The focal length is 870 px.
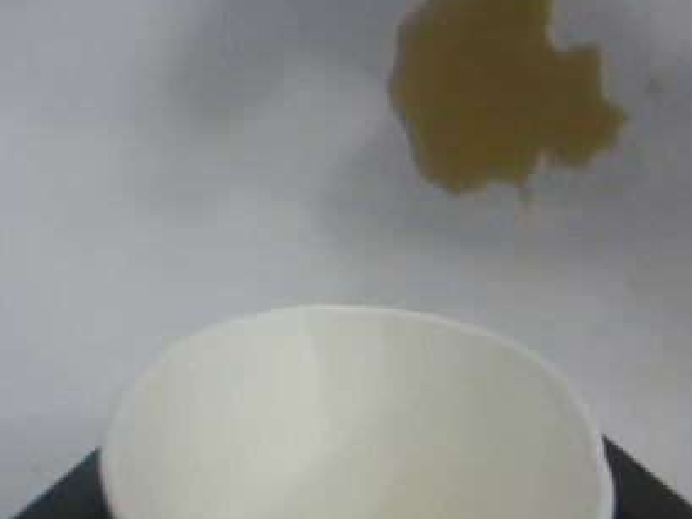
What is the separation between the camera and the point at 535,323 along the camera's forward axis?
0.213m

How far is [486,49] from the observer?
221 millimetres

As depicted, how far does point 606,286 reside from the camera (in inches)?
8.34

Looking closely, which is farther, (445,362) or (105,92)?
(105,92)

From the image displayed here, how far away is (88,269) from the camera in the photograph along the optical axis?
23.1 centimetres

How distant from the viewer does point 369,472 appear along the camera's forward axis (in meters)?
0.130

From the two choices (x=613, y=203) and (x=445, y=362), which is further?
(x=613, y=203)

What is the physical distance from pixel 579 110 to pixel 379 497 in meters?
0.123

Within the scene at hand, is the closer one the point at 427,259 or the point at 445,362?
the point at 445,362

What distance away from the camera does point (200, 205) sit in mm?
229

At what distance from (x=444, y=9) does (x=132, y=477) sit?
0.513 feet

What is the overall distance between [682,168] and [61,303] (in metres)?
0.161

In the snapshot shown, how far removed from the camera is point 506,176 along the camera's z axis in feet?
0.714

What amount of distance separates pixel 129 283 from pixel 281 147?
0.053m

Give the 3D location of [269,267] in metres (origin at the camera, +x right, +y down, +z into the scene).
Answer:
(-0.019, 0.002, 0.224)

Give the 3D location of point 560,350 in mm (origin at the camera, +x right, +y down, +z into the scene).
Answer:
(52, 22, 212)

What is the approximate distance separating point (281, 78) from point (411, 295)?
0.066 meters

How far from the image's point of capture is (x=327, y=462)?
12.9 cm

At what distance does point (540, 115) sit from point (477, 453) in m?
0.118

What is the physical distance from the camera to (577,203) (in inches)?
8.45

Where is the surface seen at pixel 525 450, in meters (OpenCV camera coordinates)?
(0.024, 0.026, 0.116)
